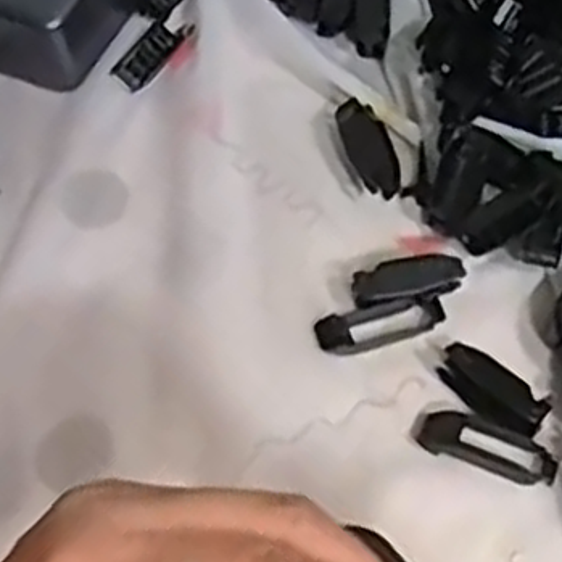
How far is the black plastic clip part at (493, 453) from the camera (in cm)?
43.2
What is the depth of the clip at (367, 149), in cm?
50.4
